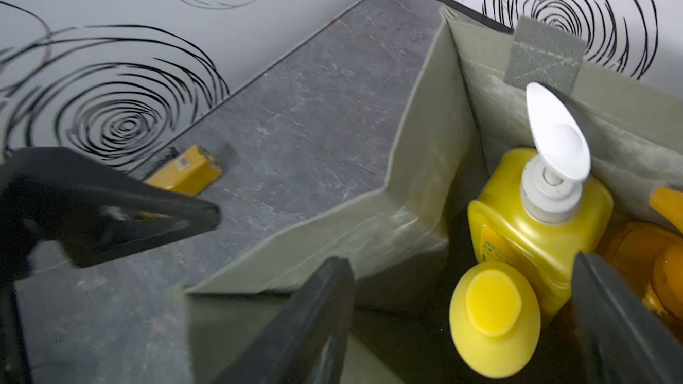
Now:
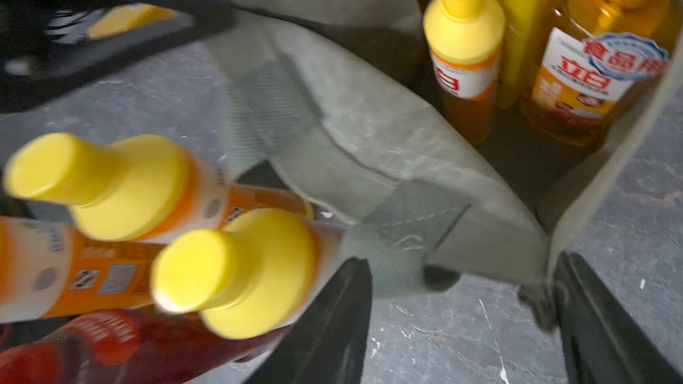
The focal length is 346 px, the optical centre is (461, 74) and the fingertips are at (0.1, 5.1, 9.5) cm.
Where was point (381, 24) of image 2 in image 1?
[403, 260]
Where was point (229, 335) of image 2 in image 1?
out of view
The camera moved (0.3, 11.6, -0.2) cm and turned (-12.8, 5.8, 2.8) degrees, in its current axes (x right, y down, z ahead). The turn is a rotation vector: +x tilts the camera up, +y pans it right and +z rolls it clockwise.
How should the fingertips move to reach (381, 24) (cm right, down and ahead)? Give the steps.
In image 1: (403, 260)
Lens distortion: small, but non-square pixels can throw off triangulation
Depth by eye: about 27.5 cm
Right of the camera: about -6.4 cm
Down from the camera: about -3.7 cm
From the fingertips = (right, down, depth) - fingertips = (-6.4, -3.7, 27.5) - (0.1, 5.1, 9.5) = (-6.5, -8.8, 18.0) cm
Would closing now pinch that exact spot? no
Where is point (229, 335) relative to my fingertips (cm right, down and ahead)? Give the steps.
In image 1: out of view, so can't triangulate
Depth by eye: about 16.0 cm
Right of the camera: about -10.7 cm
Down from the camera: about 11.3 cm
From the fingertips = (right, down, depth) - fingertips = (-10.7, 11.3, 16.0) - (0.1, 5.1, 9.5) = (-10.8, 6.2, 6.5) cm
Would closing now pinch that exact spot? no
